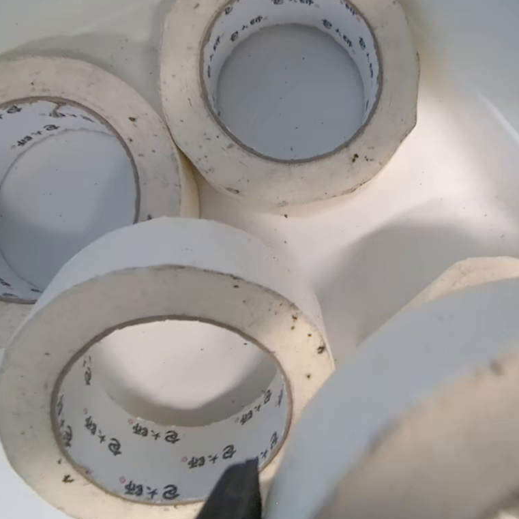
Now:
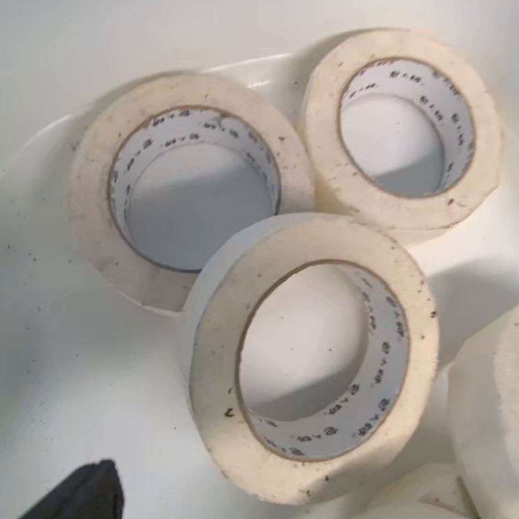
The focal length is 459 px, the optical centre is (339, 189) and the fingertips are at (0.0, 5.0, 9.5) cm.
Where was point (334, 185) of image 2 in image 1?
[205, 165]
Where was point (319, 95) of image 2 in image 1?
[175, 53]
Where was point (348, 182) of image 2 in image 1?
[222, 158]
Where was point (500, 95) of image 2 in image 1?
[413, 1]
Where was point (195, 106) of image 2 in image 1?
[21, 99]
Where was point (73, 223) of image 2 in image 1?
out of view
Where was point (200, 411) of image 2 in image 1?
[33, 481]
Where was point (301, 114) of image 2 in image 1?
[157, 81]
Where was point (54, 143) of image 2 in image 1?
out of view
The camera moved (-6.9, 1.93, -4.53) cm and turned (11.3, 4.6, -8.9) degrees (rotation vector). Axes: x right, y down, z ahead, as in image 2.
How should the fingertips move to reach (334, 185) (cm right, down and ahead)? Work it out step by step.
Match in image 1: (205, 165)
Lens distortion: small
Without the rotation = (205, 165) rotated by (-11.3, -4.6, 8.9) degrees = (162, 232)
Disparity in x = 162 - 334 = -172 px
Pixels from centre = 162 - 339 = -177 px
Depth = (focal length * move right - pixels from centre * move ahead) / disparity = (459 * (-6.9) - (-177) * (-4.53)) / (-172) = (-3167.1 - 801.81) / (-172) = -3968.91 / (-172) = 23.1 cm
Right of the camera = (x - centre x) * depth / focal length = (334 - 339) * 23.1 / 459 = -0.3 cm
Down from the camera = (y - centre y) * depth / focal length = (185 - 189) * 23.1 / 459 = -0.2 cm
From the fingertips = (right, down, depth) - fingertips = (-0.3, -0.2, 23.1) - (0.0, 5.0, 9.5) = (-0.3, -5.2, 13.6) cm
Between the fingers? no
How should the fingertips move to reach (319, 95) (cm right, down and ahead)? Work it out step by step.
Match in image 1: (175, 53)
Lens distortion: small
Without the rotation = (175, 53) rotated by (-11.3, -4.6, 8.9) degrees = (156, 118)
Disparity in x = 156 - 319 = -163 px
Pixels from centre = 156 - 339 = -183 px
Depth = (focal length * move right - pixels from centre * move ahead) / disparity = (459 * (-6.9) - (-183) * (-4.53)) / (-163) = (-3167.1 - 828.99) / (-163) = -3996.09 / (-163) = 24.5 cm
Right of the camera ~ -1.1 cm
Down from the camera ~ -4.7 cm
From the fingertips = (right, down, depth) - fingertips = (-1.1, -4.7, 24.5) - (0.0, 5.0, 9.5) = (-1.1, -9.7, 15.0) cm
Between the fingers? no
